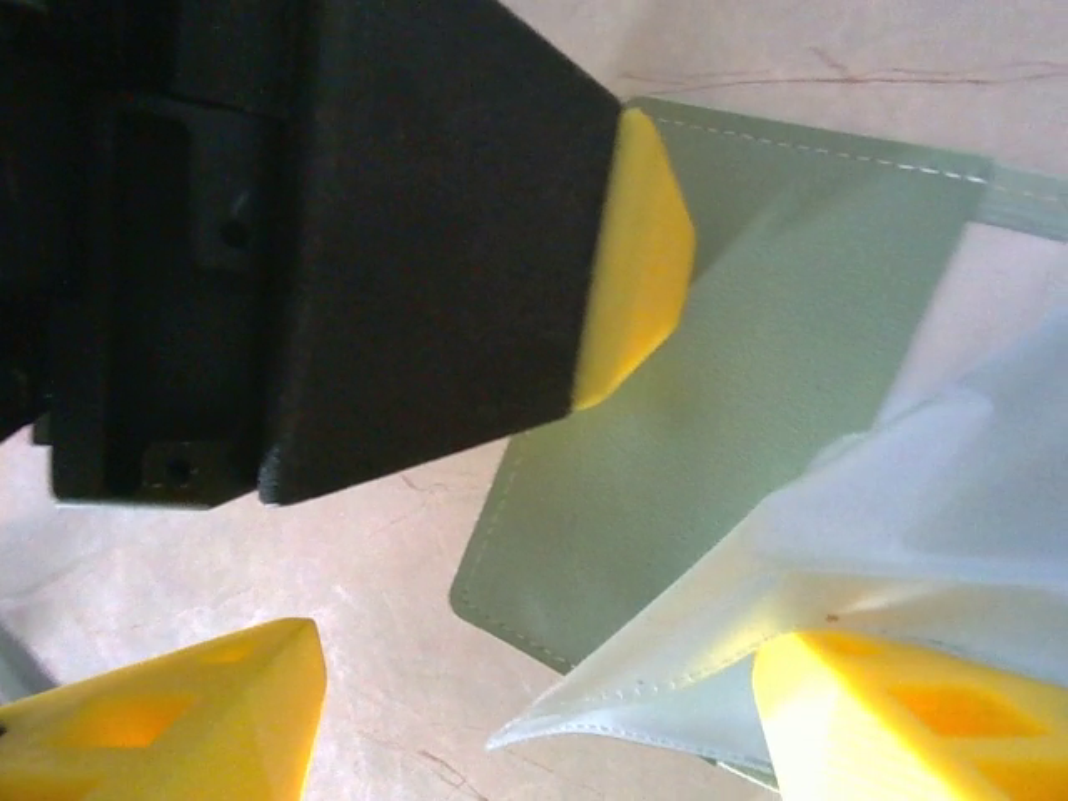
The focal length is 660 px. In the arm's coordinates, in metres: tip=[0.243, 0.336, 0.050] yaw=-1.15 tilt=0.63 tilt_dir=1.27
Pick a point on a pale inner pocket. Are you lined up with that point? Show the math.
Pale inner pocket: at (801, 553)
Spot straight below the gripper: (633, 572)
Offset right in the image ~ 0.031 m
Offset up in the image ~ 0.009 m
Image right, in the arm's axes = (cos(yaw), sin(yaw)) = (cos(-1.15), sin(-1.15)) = (0.408, -0.913)
Image up, in the arm's axes = (-sin(yaw), cos(yaw)) = (0.913, 0.408)
Move = offset right * image right + offset up * image up = 0.031 * (0.408, -0.913) + 0.009 * (0.913, 0.408) = (0.021, -0.025) m
Goal = tip + move = (0.243, 0.336) + (0.021, -0.025) = (0.264, 0.311) m
Distance to move = sqrt(0.021**2 + (-0.025)**2) = 0.033 m
Lined up (within 0.02 m)? 0.033 >= 0.02, so no
